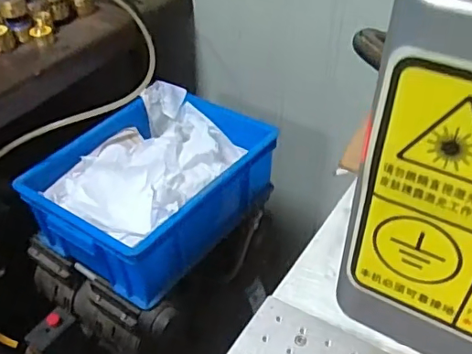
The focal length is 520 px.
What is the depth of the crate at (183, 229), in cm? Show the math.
Endpoints: (68, 259), (225, 108)
Actual span: about 34.6 cm
Span in the image = sqrt((225 - 68)^2 + (259 - 108)^2) = 218 px
Depth = focal length * actual span / span in the image = 520 * 34.6 / 218 = 82.5 cm
